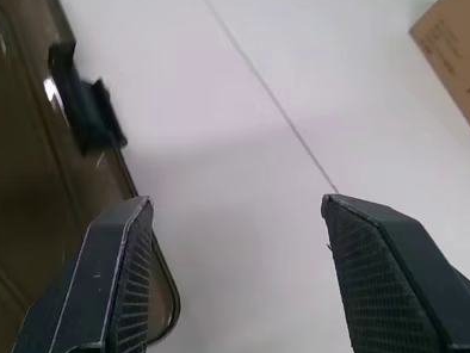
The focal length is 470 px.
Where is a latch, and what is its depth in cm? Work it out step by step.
Location: (81, 105)
Opposite edges: (63, 42), (104, 149)
Size in the image = sqrt((104 - 63)^2 + (149 - 42)^2) = 115 px
Physical size ≈ 4.8 cm
Distance = focal length * physical size / size in the image = 470 * 4.8 / 115 = 19.6 cm
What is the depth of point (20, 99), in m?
0.183
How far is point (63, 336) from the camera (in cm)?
6.0
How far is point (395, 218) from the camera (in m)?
0.076
